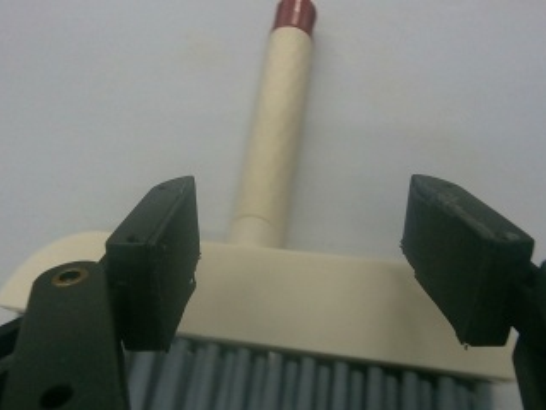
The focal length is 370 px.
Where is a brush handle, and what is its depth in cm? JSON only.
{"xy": [265, 197], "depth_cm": 14.1}
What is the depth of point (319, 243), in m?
0.147
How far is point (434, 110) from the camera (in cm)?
17.6
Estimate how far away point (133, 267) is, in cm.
7.0
